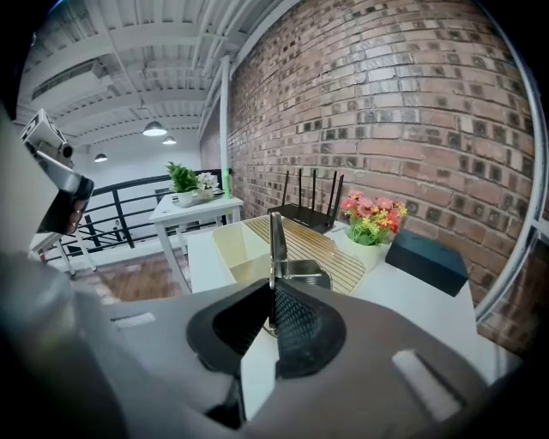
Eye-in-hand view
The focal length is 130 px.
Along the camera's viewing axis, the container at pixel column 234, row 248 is 250mm out.
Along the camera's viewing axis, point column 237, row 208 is 853mm out.
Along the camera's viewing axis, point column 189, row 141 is 3765mm out.
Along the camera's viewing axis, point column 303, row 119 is 594mm out.
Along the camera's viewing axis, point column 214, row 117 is 2243mm out.
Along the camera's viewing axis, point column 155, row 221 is 566mm out.
